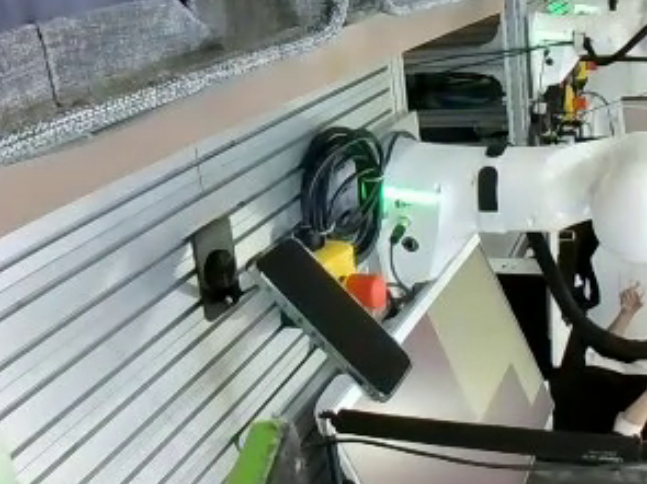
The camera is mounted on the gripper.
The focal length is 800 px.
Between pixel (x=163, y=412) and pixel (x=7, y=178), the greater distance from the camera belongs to pixel (x=163, y=412).
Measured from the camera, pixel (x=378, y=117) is 104.9 centimetres away.
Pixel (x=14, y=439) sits 50.5 centimetres from the camera.
